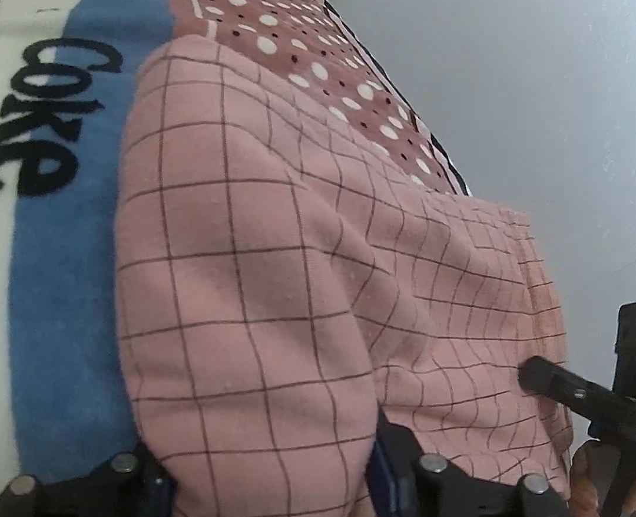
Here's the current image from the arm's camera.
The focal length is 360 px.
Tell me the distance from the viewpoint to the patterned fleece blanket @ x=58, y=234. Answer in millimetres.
around 108 mm
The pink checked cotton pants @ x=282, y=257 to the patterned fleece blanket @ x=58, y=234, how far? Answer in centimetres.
around 8.8 cm
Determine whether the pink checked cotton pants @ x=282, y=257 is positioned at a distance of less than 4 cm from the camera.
no
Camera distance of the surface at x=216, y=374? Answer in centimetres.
around 7.6 cm
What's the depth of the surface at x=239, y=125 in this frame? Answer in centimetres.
around 9.7 cm
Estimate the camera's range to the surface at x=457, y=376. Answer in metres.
around 0.168 m
